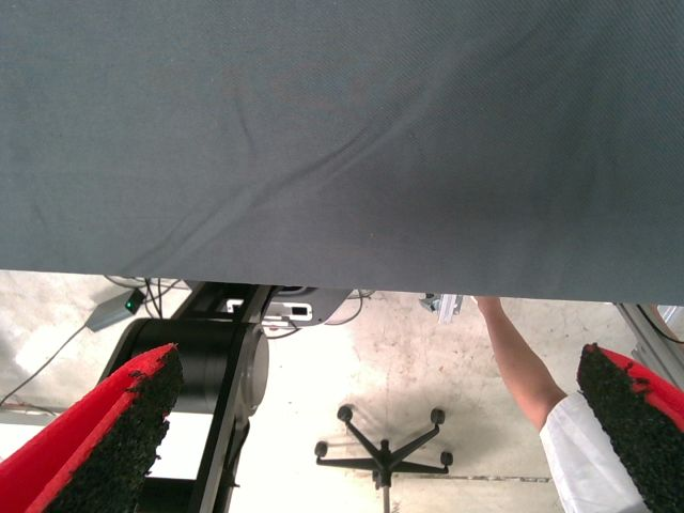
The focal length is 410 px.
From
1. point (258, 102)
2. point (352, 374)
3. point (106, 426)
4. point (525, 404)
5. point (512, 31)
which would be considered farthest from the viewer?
point (352, 374)

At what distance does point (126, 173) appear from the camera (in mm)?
198

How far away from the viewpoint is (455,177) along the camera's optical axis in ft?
0.630

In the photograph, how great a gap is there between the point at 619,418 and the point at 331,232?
0.154 metres

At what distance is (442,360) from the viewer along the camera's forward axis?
153.7 cm

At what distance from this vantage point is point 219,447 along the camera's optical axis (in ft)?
1.428

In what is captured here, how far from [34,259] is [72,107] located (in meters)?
0.100

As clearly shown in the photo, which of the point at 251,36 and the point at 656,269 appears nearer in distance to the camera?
the point at 251,36

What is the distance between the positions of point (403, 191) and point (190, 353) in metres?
0.391

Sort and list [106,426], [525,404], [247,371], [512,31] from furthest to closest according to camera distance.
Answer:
[525,404], [247,371], [512,31], [106,426]

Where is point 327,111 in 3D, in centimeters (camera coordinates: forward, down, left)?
(17.6, -6.5, 0.7)

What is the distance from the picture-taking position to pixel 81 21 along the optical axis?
15.9cm

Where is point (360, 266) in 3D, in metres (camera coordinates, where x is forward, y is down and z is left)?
(0.227, 0.001, -0.009)

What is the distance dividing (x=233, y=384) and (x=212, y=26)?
0.404m

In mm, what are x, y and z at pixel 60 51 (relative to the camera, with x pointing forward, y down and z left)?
(166, -87, 116)

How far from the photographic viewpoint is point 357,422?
182.1 cm

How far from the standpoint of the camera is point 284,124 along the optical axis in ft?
0.592

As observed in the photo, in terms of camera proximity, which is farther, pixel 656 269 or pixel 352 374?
pixel 352 374

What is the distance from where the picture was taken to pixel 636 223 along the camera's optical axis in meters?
0.205

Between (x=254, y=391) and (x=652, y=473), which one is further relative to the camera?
(x=254, y=391)

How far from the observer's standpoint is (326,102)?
17.3 cm

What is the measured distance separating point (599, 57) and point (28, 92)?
0.776ft

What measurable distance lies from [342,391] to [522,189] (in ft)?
5.199
